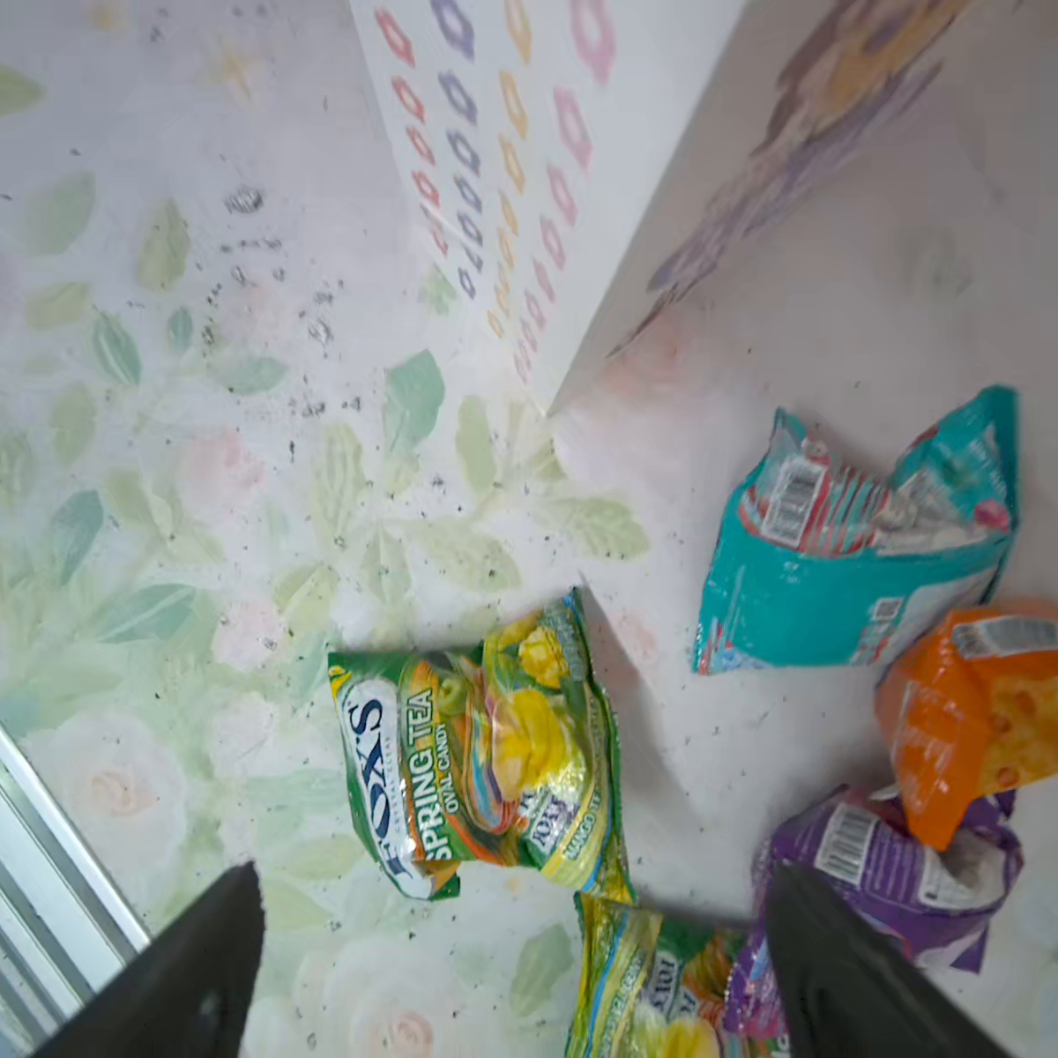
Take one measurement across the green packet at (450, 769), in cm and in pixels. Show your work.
Actual size ≈ 12.6 cm
Edge pixels: (346, 786), (616, 743)
Apparent size = √((616 - 346)² + (786 - 743)²) = 273 px
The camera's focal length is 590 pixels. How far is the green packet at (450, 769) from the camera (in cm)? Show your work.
Depth = focal length · actual size / apparent size = 590 · 12.6 / 273 = 27.2 cm
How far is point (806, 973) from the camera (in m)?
0.08
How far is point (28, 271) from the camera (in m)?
0.29
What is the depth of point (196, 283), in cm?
29.6
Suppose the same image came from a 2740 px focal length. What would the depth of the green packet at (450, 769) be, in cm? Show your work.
Depth = focal length · actual size / apparent size = 2740 · 12.6 / 273 = 126.5 cm
